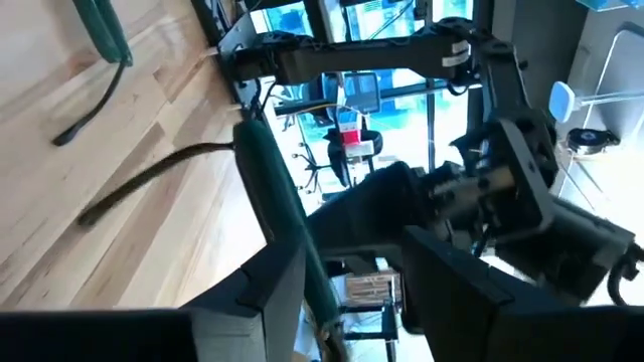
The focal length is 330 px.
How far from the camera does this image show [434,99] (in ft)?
12.080

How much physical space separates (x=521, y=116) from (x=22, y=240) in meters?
0.407

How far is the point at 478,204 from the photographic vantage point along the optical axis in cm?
17.5

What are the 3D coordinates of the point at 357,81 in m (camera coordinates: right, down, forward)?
(0.307, -1.030, 3.403)

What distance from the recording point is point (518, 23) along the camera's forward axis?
3.175 meters

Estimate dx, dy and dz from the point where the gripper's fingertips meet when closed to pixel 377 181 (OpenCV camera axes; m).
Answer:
(0.018, -0.018, 0.082)

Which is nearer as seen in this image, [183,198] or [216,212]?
[183,198]

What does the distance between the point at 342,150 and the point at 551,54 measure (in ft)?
8.442

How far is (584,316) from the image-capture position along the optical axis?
0.041 metres

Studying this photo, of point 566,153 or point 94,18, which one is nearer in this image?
point 94,18

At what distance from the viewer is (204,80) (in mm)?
522

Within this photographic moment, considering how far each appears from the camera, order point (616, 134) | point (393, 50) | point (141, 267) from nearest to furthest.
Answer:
point (141, 267)
point (393, 50)
point (616, 134)

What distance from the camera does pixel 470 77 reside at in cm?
45.6

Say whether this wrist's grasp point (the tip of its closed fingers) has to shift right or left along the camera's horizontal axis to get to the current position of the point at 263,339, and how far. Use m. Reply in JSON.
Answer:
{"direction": "left", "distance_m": 0.022}

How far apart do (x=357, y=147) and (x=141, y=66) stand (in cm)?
220.3

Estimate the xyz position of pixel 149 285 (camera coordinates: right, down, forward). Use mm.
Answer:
(-197, 115, 357)

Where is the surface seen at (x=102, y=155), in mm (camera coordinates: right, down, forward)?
(-221, -25, 315)

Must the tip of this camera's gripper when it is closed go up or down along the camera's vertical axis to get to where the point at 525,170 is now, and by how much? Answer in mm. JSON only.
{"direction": "up", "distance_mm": 23}

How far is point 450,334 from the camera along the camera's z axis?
75 millimetres

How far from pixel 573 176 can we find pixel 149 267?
4541mm

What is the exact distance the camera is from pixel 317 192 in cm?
432.5

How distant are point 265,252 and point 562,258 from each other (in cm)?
21.4

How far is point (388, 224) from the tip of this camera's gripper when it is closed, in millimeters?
83

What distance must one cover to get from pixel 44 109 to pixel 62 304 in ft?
0.526

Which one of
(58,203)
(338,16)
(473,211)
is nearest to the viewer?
(473,211)

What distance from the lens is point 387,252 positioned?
18.6 centimetres

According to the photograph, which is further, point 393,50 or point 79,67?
point 393,50
